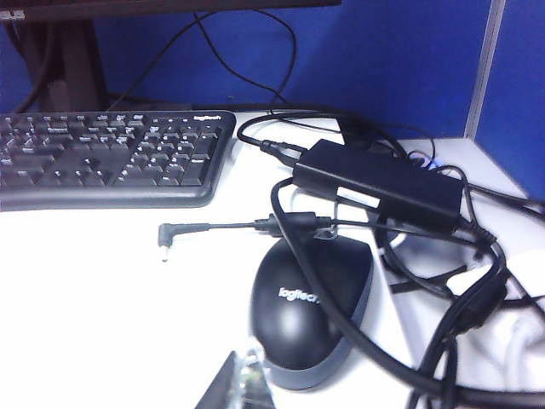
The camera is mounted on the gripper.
Question: If the gripper traveled in a straight line from the camera to each object, which trip would be longer, the power adapter at <378, 183> or the black mouse at <310, 298>?
Answer: The power adapter

Question: Moving the power adapter at <378, 183> and the black mouse at <310, 298> only sideways so that one eclipses the other as seen from the camera, which does the eclipsing, the black mouse at <310, 298> or the power adapter at <378, 183>?
Answer: The black mouse

